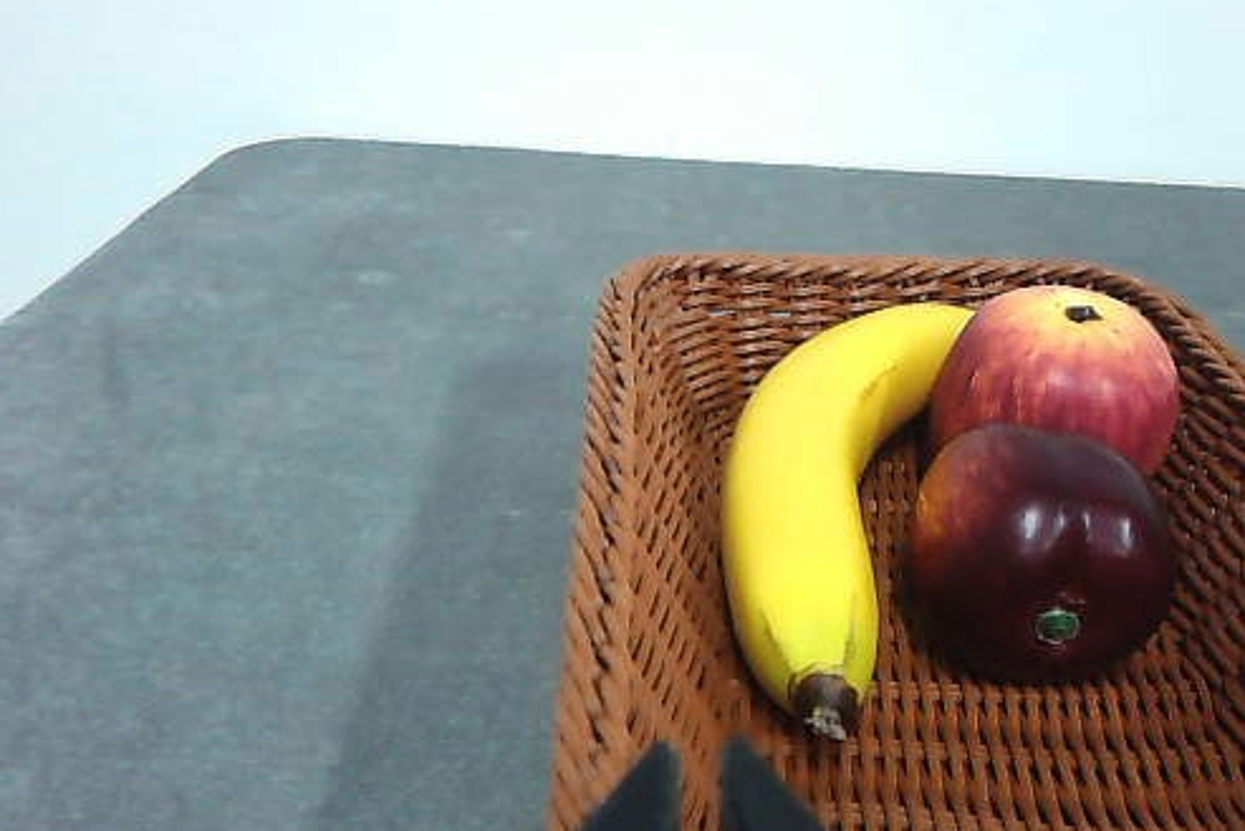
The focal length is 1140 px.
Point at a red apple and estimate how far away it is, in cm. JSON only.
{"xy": [1072, 359], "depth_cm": 31.3}
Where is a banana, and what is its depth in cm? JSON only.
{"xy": [796, 561], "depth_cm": 27.2}
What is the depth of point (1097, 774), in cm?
27.1
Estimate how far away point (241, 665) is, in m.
0.300
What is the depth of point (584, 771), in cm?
19.5
